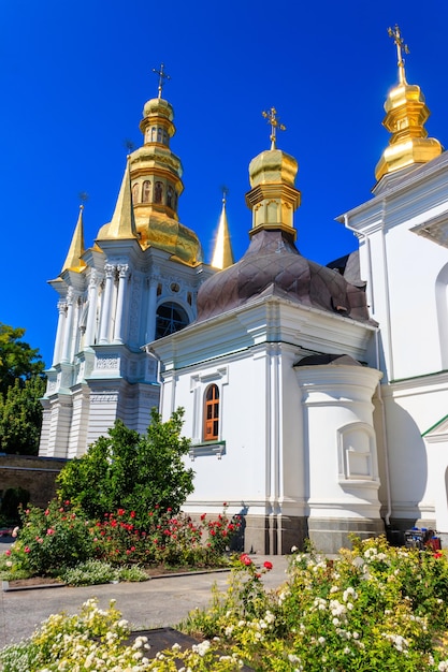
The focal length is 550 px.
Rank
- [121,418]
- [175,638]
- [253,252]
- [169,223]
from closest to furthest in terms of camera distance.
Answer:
[175,638]
[253,252]
[121,418]
[169,223]

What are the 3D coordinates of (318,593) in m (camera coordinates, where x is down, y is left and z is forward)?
(2.15, -0.79, 4.57)

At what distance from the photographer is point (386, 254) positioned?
14.9 metres

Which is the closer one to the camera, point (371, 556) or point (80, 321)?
point (371, 556)

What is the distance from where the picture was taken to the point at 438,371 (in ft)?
41.3

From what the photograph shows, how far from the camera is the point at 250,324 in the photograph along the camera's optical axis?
521 inches

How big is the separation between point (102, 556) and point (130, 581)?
4.13 feet

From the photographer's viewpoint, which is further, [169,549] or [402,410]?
[402,410]

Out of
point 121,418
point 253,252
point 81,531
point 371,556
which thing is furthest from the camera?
point 121,418

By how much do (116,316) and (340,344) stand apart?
16.1 metres

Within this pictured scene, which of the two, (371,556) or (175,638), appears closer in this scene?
(175,638)

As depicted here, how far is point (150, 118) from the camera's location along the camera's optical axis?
36.9 m

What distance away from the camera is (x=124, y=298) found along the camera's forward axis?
92.0 feet

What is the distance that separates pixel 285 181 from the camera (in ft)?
60.6

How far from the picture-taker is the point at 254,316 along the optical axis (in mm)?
13117

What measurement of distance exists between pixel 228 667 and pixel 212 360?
37.7 feet

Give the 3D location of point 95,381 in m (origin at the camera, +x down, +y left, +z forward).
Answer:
(2.21, 6.25, 26.45)

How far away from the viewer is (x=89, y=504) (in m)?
10.3

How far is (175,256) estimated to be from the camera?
31.6 metres

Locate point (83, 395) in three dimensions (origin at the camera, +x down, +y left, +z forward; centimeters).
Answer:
(304, 716, 2778)

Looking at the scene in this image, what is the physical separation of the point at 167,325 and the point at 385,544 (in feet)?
82.4

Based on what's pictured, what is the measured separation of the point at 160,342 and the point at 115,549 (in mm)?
8115

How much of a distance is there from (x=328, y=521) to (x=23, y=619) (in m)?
7.63
